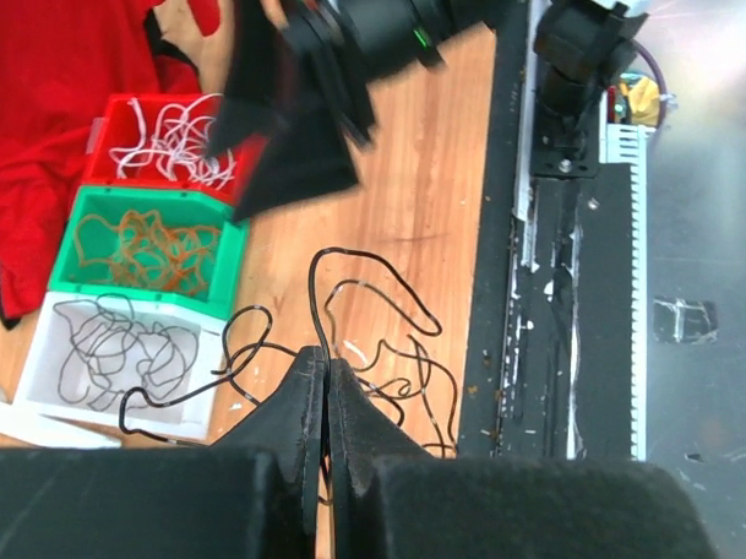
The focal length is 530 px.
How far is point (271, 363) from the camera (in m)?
0.56
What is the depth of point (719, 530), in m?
0.45
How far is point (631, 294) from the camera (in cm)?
52.3
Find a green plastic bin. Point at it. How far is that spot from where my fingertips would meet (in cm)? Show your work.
Where the fingertips would meet: pixel (325, 365), depth: about 14.9 cm
Green plastic bin: pixel (190, 209), depth: about 56.1 cm
Ahead = object depth - fingertip depth = 56.1 - 14.9 = 41.2 cm
Right of the fingertips: about -14.5 cm
Down from the fingertips: about -11.4 cm
Straight-line distance = sqrt(ahead^2 + right^2 + down^2) = sqrt(41.2^2 + (-14.5)^2 + (-11.4)^2) = 45.1 cm
